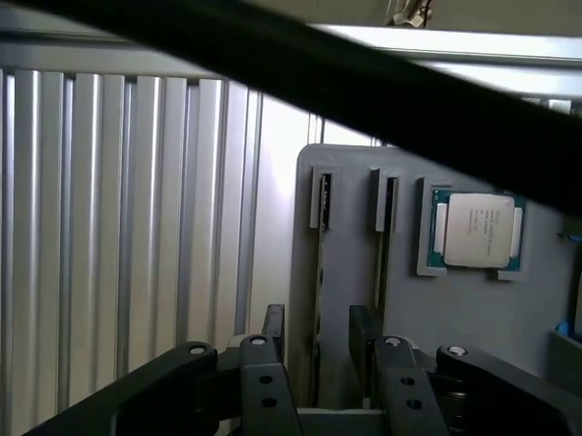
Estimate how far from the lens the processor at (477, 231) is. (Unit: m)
Around 0.204 metres

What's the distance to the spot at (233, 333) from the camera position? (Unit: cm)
Around 23.3 centimetres

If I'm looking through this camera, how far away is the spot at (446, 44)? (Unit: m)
Around 0.217 metres

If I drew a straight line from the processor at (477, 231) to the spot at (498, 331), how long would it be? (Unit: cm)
Around 7.0 centimetres

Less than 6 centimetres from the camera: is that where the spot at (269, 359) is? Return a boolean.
False

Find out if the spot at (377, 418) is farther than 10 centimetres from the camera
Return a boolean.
False

